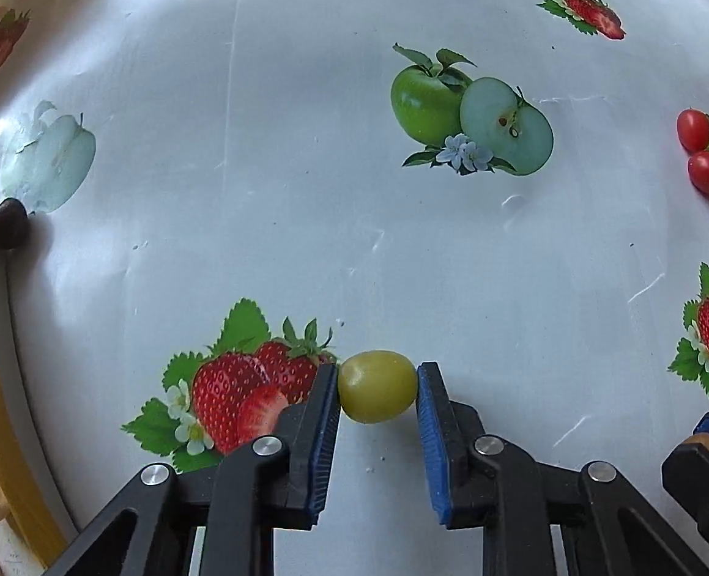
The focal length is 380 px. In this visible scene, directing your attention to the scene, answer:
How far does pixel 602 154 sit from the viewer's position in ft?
0.571

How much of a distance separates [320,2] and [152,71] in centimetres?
10.6

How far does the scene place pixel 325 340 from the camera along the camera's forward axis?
147mm

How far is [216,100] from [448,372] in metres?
0.169

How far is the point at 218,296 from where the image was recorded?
0.150 m

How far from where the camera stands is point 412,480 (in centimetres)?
13.0

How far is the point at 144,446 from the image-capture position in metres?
0.131

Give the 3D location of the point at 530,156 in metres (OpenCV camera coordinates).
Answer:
(0.090, -0.068, 0.171)

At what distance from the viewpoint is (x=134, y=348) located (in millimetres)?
142

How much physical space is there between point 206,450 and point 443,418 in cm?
9.9

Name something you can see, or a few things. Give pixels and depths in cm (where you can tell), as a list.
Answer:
- dark round fruit (7,223)
- yellow-green grape (377,386): 10.5 cm

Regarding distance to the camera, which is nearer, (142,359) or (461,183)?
(142,359)

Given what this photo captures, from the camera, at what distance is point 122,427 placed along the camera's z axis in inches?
5.21

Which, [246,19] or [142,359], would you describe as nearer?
[142,359]

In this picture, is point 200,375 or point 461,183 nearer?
point 200,375

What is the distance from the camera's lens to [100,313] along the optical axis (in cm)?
14.6

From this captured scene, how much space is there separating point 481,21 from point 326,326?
0.210 meters

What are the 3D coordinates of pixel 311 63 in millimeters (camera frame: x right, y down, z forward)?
(-24, -117, 171)
